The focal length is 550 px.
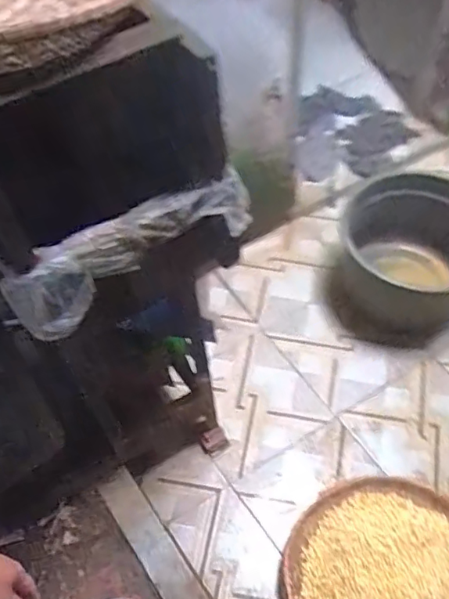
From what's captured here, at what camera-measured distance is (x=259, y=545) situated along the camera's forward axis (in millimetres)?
1400

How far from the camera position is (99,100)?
2.571ft

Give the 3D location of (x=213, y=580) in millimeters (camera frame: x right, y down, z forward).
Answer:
(-31, 741, 1325)

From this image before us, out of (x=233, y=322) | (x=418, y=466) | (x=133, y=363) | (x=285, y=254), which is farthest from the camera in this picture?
(x=285, y=254)

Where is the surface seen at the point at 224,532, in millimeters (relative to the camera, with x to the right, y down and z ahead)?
(-2, 650, 1429)

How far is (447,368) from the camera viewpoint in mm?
1819

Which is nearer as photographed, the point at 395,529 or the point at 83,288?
the point at 83,288

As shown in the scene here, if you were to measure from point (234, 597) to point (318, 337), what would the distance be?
3.002 feet

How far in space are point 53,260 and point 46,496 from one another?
84.4cm

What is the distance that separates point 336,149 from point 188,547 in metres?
1.716

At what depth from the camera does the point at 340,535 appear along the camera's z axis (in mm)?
1360

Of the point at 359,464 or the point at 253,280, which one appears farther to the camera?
the point at 253,280

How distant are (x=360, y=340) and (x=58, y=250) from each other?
1244 millimetres

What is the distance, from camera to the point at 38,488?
1.403 metres

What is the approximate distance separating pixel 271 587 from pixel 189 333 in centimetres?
69.8

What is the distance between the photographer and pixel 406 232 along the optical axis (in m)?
2.000

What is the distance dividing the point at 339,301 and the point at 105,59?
4.268ft

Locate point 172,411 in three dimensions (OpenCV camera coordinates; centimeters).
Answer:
(-14.0, 30.7, 145.9)

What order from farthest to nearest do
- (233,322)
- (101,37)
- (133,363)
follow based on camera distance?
(233,322) > (133,363) > (101,37)

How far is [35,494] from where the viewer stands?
4.609ft

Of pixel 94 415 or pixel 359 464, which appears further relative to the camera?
pixel 359 464

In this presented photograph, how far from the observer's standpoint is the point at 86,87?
769 millimetres

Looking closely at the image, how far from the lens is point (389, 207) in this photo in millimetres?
1990
